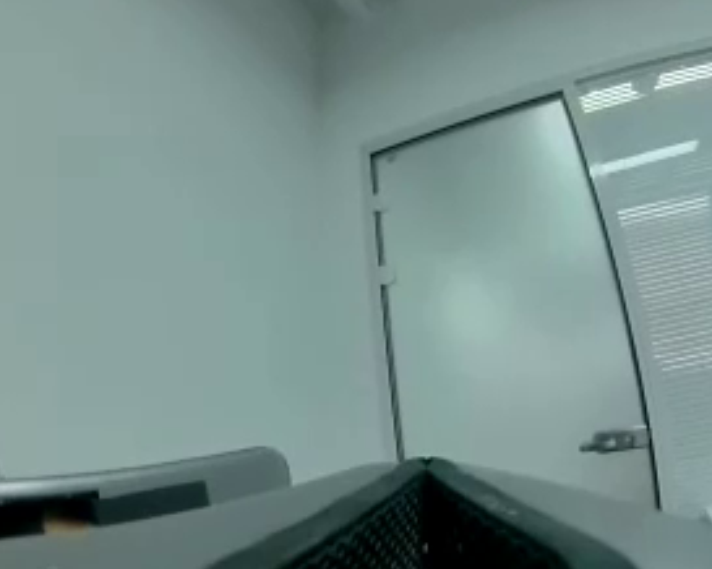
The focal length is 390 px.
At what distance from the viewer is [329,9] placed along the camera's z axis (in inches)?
82.21

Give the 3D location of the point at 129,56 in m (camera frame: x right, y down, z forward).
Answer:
(-0.737, -0.694, 1.076)

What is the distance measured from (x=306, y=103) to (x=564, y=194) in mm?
1336

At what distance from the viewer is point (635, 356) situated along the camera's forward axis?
1051 mm

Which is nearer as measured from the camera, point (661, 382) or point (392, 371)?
point (661, 382)

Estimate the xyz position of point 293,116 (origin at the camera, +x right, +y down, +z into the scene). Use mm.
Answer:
(-313, -792, 1792)

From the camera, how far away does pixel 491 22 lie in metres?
1.536

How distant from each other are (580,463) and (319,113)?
6.477ft

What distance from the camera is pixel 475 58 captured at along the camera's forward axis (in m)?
1.545

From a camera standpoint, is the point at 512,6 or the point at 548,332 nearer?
the point at 548,332

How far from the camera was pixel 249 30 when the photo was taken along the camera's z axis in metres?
1.591

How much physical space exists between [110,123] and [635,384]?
177.3 centimetres

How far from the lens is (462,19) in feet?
5.334

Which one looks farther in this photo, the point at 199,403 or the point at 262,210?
the point at 262,210

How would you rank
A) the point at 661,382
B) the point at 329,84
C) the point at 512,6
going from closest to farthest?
the point at 661,382, the point at 512,6, the point at 329,84

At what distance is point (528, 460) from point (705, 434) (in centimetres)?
58.6

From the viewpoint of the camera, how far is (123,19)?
1.056m

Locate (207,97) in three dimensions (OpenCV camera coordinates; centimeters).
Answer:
(-56.2, -67.1, 135.0)

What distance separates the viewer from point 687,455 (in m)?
0.905

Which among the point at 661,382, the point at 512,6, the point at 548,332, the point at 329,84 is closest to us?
the point at 661,382

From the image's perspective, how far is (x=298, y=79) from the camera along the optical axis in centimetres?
186.5

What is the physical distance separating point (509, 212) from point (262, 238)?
3.077ft

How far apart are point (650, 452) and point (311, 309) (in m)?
1.350
